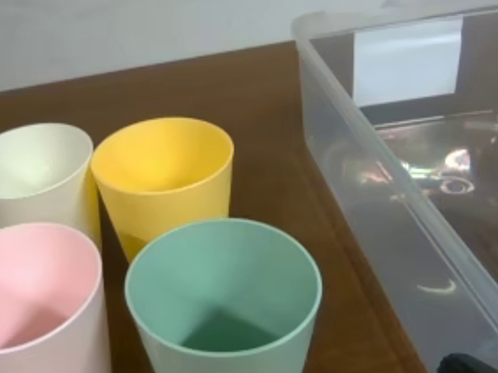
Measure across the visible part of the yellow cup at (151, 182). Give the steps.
Real span ≈ 7.6 cm
Endpoints: (104, 204), (233, 144)
Apparent span = √((233 − 104)² + (204 − 144)²) = 142 px
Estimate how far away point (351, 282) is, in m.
0.329
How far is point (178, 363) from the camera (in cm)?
21.0
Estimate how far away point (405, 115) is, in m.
0.449
